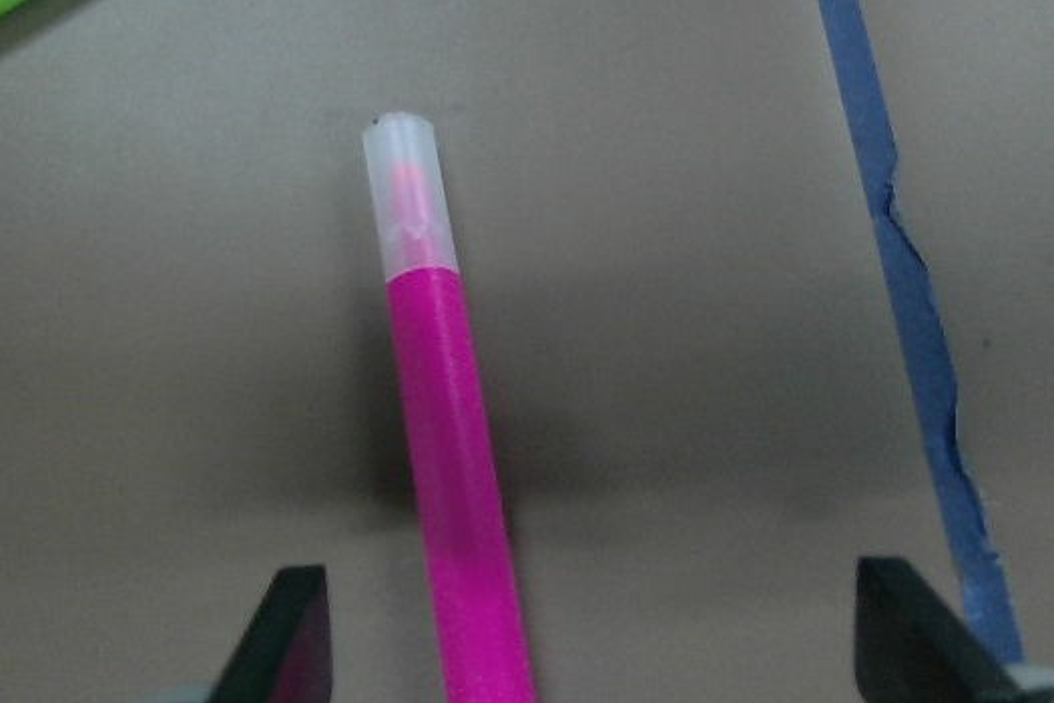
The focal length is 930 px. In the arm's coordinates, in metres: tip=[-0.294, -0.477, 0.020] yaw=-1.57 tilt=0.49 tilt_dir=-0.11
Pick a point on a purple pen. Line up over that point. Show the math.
Purple pen: pixel (458, 497)
Where the gripper would land: (575, 594)
Error right in the image ≈ -0.022 m
Error up in the image ≈ 0.017 m
Image right, in the arm's axes = (cos(yaw), sin(yaw)) = (cos(-1.57), sin(-1.57)) = (0.001, -1.000)
Image up, in the arm's axes = (-sin(yaw), cos(yaw)) = (1.000, 0.001)
Move = error right × image right + error up × image up = -0.022 × (0.001, -1.000) + 0.017 × (1.000, 0.001) = (0.017, 0.022) m
Goal = tip + move = (-0.294, -0.477) + (0.017, 0.022) = (-0.277, -0.455) m
Distance to move = √(0.017² + 0.022²) = 0.028 m
Lined up to begin with (within 0.02 m)? 0.028 ≥ 0.02, so no
